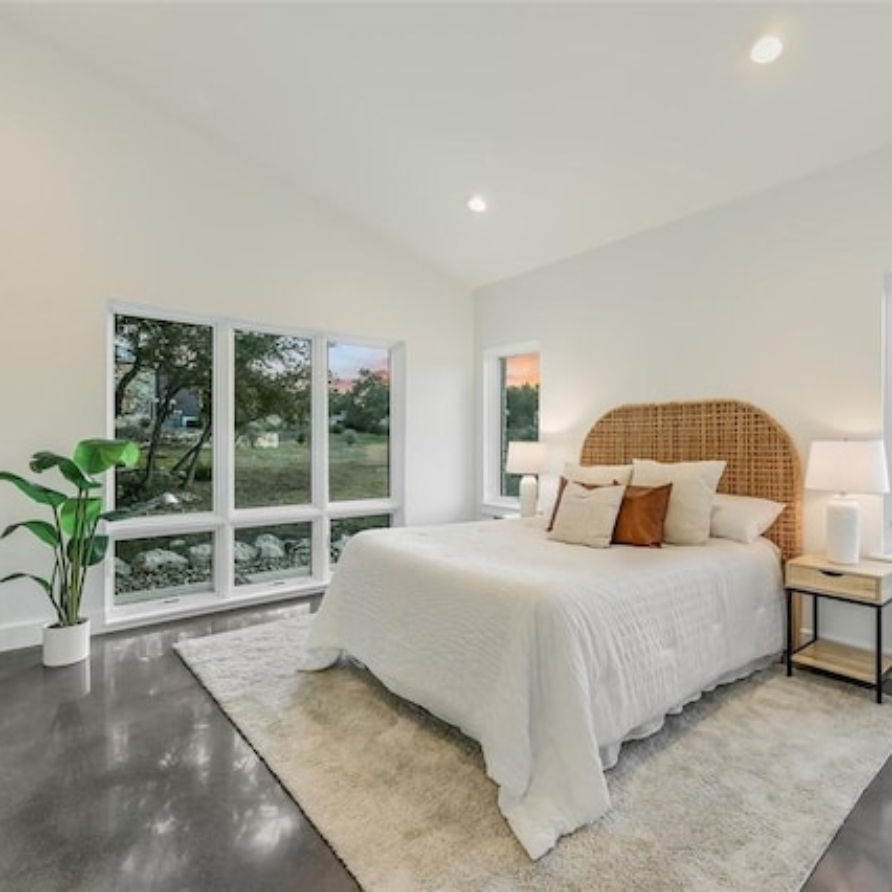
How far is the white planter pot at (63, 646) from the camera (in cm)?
297.5
